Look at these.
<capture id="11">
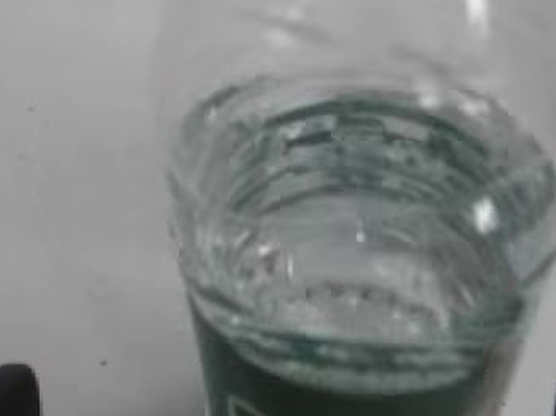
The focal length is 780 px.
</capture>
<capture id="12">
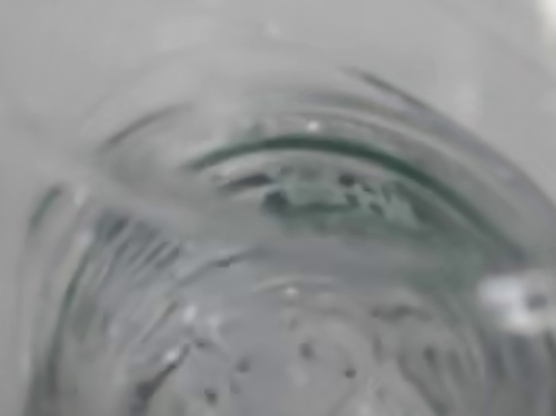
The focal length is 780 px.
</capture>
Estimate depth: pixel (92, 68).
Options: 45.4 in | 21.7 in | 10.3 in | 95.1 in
10.3 in
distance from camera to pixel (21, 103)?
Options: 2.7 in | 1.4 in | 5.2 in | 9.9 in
9.9 in
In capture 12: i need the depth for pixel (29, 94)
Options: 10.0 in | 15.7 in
10.0 in
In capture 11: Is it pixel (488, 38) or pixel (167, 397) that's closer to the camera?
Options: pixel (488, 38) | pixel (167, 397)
pixel (167, 397)
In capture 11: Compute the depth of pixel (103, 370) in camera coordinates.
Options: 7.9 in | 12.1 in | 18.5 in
7.9 in
